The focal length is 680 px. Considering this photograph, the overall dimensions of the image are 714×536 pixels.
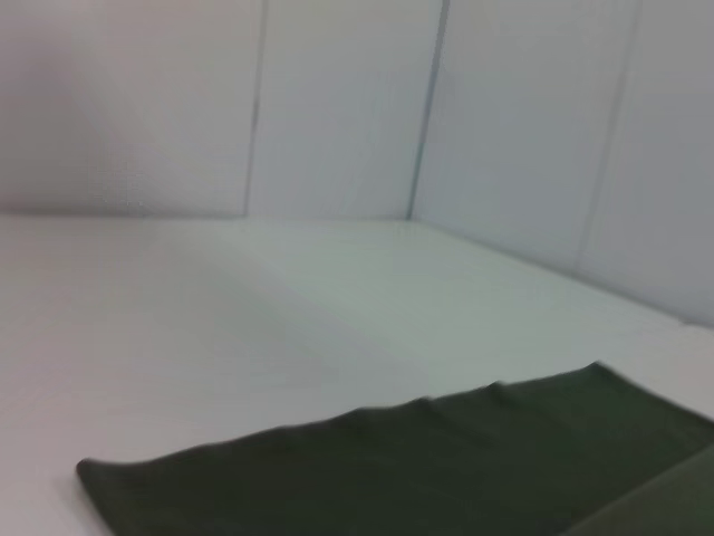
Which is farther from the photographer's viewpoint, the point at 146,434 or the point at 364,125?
the point at 364,125

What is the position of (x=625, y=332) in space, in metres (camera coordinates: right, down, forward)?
(0.345, 0.075, 0.859)

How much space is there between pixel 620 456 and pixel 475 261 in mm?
624

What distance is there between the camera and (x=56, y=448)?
0.419 meters

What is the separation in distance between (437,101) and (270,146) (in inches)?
14.71

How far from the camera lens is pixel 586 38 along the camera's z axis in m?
1.072

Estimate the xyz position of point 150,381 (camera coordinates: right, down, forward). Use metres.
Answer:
(-0.153, 0.084, 0.523)

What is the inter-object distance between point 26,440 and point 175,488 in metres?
0.104

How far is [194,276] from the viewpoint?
805 mm

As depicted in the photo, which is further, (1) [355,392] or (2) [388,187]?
(2) [388,187]

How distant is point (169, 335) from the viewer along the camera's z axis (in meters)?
0.617

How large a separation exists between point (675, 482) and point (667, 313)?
555 millimetres

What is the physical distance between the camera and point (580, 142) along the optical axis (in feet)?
3.571

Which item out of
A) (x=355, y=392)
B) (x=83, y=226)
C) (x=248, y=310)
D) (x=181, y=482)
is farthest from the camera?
(x=83, y=226)

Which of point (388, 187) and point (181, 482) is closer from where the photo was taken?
point (181, 482)

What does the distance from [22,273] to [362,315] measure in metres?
0.364

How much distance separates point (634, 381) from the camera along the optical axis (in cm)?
68.9

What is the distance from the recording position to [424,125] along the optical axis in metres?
1.344

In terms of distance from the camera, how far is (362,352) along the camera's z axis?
649 mm

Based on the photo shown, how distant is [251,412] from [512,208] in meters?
0.817

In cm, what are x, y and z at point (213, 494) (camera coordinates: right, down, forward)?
(-7.8, 12.7, 39.2)

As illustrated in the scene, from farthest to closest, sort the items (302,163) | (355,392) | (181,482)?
(302,163)
(355,392)
(181,482)

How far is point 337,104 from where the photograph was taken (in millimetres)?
1201
